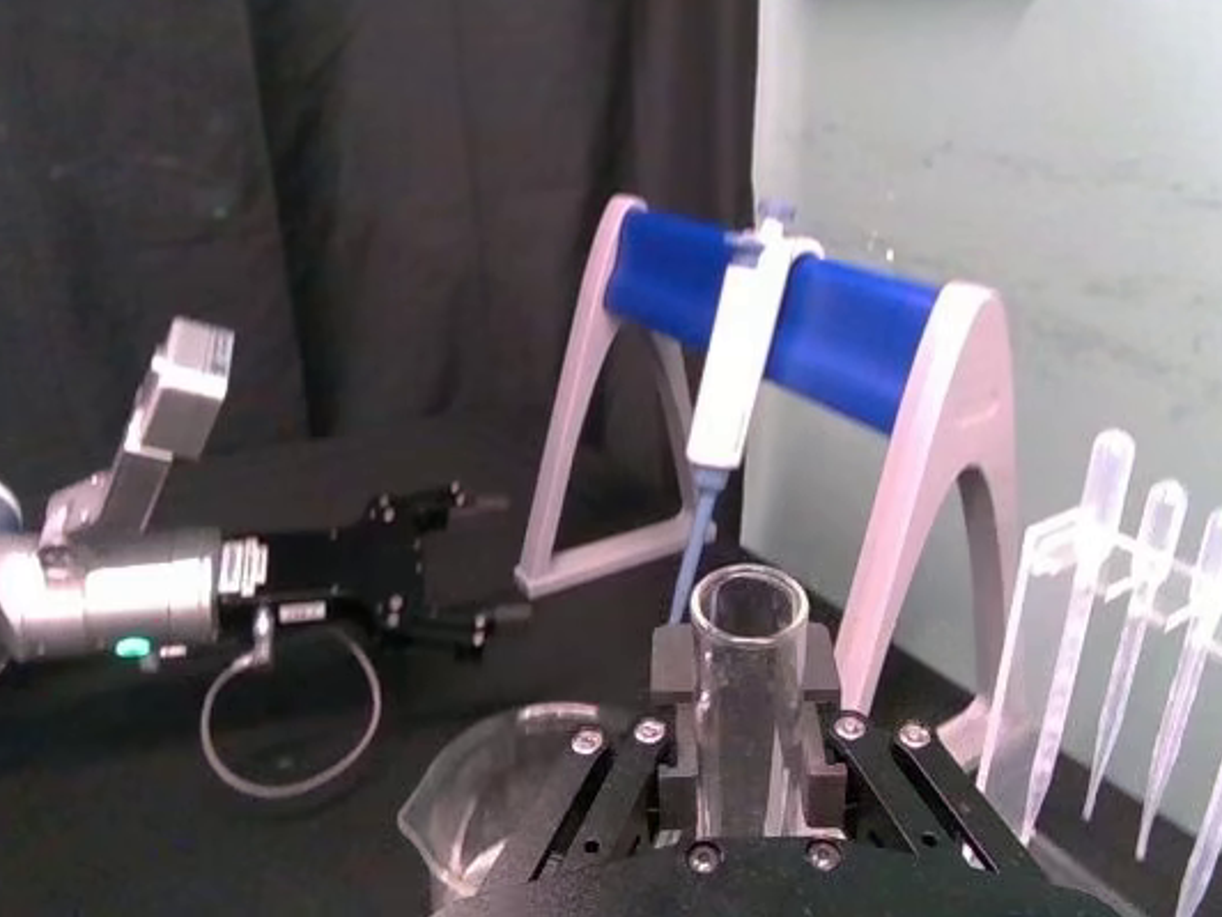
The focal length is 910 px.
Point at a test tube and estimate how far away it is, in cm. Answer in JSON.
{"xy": [752, 612], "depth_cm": 14.7}
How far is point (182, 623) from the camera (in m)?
0.419
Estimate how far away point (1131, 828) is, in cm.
45.7
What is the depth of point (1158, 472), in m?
0.726
